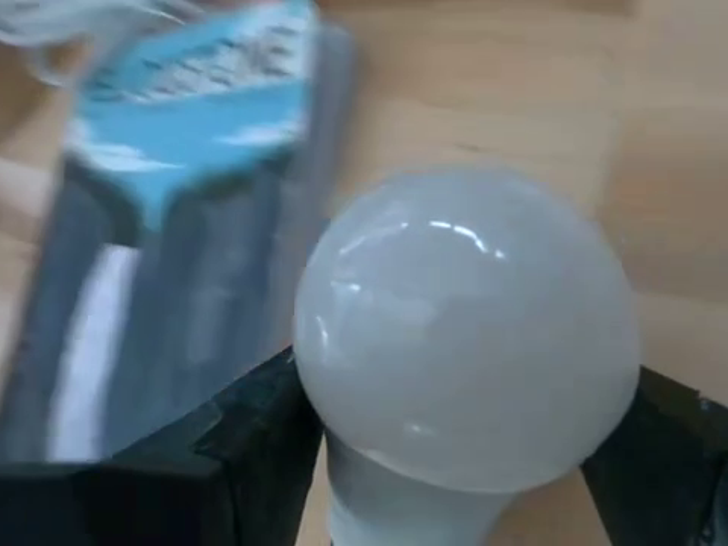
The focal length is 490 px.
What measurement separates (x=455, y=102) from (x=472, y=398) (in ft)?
0.313

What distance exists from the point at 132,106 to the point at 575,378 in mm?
198

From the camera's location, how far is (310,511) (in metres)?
0.145

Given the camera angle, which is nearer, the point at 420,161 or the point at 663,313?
the point at 663,313

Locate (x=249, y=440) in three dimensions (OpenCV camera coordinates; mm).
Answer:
(-14, 21, 62)

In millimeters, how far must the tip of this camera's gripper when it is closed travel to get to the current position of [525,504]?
42

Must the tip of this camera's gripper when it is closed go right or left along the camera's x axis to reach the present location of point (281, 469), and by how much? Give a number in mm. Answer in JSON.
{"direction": "left", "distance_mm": 31}

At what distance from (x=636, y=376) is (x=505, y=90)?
0.292 ft

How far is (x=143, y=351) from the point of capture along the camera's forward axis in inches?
6.97

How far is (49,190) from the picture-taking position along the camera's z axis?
25.1 centimetres

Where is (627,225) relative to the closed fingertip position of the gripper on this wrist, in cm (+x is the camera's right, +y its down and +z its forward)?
(4.3, -2.9, 0.3)

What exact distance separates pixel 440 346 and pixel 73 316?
6.72 inches

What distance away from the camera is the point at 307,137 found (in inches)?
6.25

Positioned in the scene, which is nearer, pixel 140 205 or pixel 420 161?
pixel 420 161

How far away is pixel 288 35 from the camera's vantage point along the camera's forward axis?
160mm

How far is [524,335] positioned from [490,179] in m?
0.026

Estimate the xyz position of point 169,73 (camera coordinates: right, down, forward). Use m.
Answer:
(-0.074, -0.076, 0.192)

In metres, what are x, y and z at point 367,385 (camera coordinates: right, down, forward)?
(0.001, 0.017, 0.076)

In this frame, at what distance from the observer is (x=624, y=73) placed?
0.116 metres

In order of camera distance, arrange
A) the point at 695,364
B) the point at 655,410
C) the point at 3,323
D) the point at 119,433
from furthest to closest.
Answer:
the point at 3,323
the point at 119,433
the point at 695,364
the point at 655,410

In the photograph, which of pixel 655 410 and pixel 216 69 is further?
pixel 216 69

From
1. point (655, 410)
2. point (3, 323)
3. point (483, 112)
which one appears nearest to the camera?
point (655, 410)

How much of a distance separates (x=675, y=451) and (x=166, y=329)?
0.157 metres

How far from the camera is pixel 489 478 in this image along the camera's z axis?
0.244 ft

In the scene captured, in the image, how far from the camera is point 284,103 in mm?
160

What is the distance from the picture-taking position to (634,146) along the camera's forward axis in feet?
0.368

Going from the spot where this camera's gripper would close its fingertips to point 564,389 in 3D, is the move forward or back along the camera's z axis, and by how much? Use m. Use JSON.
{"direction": "back", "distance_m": 0.036}
